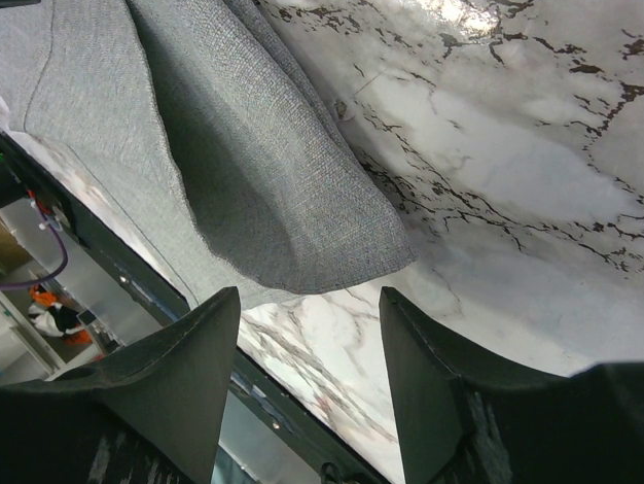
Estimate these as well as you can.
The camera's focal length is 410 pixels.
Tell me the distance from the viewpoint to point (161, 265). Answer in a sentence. As far as I can tell, point (161, 265) is 36.3 cm from the camera.
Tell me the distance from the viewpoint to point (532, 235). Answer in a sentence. As far as I can tell, point (532, 235) is 11.7 cm from the camera.
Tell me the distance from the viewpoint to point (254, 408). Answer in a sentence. As far as I can tell, point (254, 408) is 44.4 cm from the camera.
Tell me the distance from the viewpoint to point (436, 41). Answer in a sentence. As far as I can tell, point (436, 41) is 10.2 cm from the camera.
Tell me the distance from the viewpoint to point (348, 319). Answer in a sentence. As far as I can tell, point (348, 319) is 21.2 cm from the camera.
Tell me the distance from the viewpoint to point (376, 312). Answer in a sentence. As far as I can tell, point (376, 312) is 19.2 cm from the camera.
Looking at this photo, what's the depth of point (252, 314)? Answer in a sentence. In this image, the depth of point (252, 314) is roughly 29.4 cm.
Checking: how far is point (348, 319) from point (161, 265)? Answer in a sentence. Measured point to point, point (348, 319) and point (161, 265) are 22.0 cm apart.
